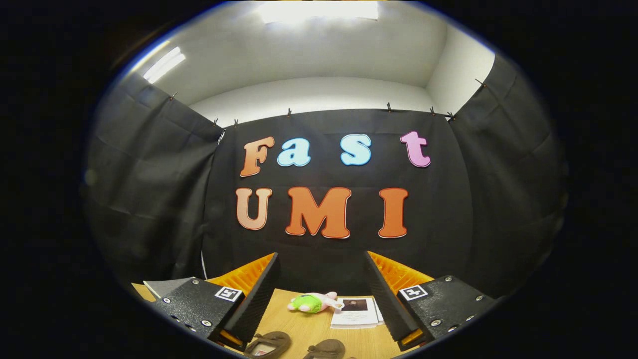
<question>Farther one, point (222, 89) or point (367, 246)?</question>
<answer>Point (222, 89).</answer>
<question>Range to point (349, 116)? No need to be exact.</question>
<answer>111 cm.</answer>
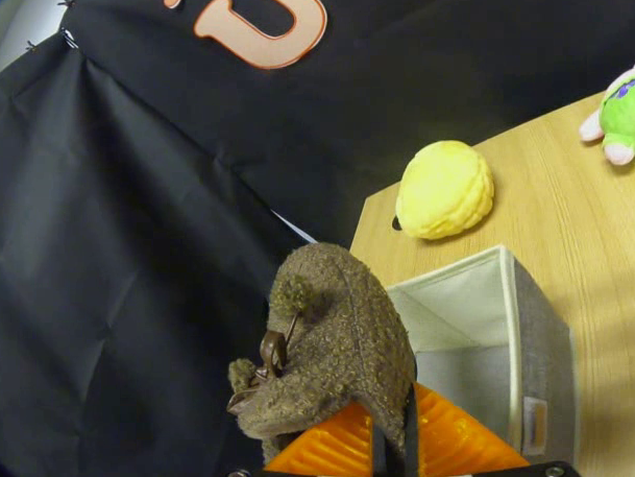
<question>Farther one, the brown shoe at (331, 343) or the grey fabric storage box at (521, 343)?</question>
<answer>The grey fabric storage box.</answer>
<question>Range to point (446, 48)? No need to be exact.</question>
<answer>53 cm.</answer>
